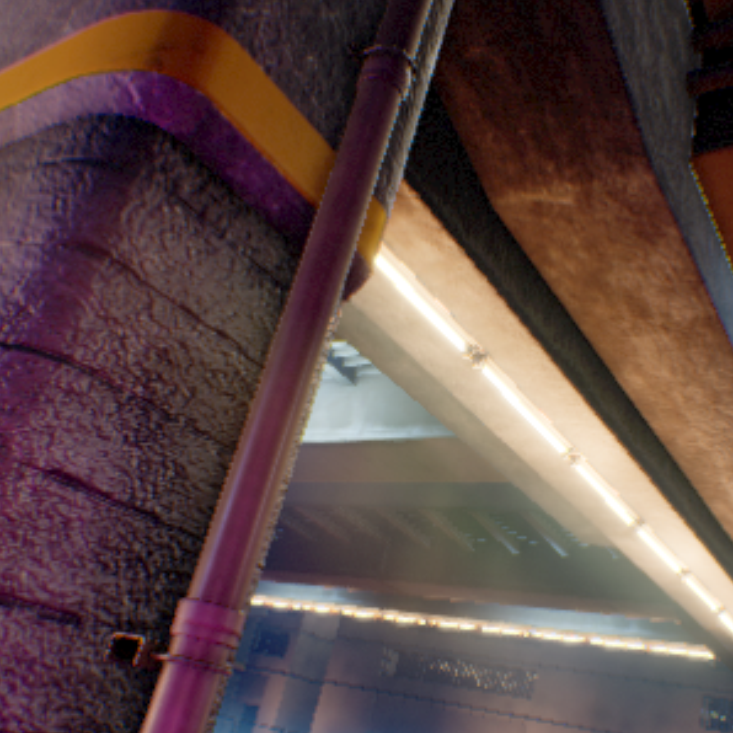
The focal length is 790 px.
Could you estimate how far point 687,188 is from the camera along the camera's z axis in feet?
21.9

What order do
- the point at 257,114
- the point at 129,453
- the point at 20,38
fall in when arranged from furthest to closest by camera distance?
the point at 20,38
the point at 257,114
the point at 129,453

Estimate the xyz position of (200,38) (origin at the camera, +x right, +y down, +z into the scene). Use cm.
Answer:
(-63, -128, 335)

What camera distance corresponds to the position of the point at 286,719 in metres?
53.9

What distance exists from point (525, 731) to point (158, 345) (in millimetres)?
46079

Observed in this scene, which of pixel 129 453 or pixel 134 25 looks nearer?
pixel 129 453

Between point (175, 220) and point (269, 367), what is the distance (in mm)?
676

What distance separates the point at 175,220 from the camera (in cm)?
326

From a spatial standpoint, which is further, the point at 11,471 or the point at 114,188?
the point at 114,188

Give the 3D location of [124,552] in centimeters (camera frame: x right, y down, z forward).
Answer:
(-86, 69, 292)

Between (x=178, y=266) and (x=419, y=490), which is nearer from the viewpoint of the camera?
(x=178, y=266)

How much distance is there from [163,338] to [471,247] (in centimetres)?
387

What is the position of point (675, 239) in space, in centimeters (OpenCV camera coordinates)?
(263, -106, 652)

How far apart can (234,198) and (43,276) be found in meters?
0.89

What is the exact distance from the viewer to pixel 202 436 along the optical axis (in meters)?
3.25

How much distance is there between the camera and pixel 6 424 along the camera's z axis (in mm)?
2716

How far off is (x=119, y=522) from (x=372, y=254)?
183cm

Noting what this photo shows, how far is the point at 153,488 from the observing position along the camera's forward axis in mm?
3049

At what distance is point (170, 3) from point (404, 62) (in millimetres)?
1087

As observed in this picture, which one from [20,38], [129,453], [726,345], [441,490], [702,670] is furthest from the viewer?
[702,670]

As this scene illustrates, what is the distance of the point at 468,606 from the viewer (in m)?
30.8

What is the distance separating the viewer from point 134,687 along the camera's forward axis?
289 cm

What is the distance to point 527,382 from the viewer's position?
26.7 feet
